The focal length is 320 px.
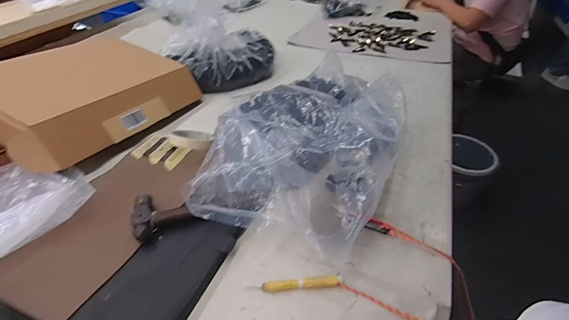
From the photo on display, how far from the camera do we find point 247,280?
444 millimetres

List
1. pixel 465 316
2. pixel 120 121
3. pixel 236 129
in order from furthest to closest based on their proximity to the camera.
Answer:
pixel 120 121 > pixel 236 129 > pixel 465 316

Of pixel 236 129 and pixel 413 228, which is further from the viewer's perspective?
pixel 236 129

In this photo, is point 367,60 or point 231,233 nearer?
point 231,233

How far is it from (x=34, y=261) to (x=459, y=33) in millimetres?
1790

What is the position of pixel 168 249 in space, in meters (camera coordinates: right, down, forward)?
(-0.161, 0.124, 0.469)

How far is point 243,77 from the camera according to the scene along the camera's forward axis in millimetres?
895

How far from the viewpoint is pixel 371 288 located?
429 millimetres

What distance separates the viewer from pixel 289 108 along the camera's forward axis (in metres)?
0.62

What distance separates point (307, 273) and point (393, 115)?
0.988 ft

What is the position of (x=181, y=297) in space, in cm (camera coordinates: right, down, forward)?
(-12.6, 17.0, 41.6)

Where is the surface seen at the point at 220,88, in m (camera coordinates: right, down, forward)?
(-0.169, -0.193, 0.883)

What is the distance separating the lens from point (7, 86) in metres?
0.64

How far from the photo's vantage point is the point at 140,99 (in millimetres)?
709

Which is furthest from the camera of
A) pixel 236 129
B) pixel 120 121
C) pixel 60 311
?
pixel 120 121

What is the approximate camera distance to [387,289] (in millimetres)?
429

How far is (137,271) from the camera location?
17.33 inches

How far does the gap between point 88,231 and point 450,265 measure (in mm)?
514

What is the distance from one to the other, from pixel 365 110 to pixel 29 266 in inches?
21.66

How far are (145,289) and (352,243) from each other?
11.35 inches

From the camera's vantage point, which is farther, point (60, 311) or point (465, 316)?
point (465, 316)

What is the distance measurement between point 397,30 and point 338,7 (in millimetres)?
336

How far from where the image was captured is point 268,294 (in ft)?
1.41
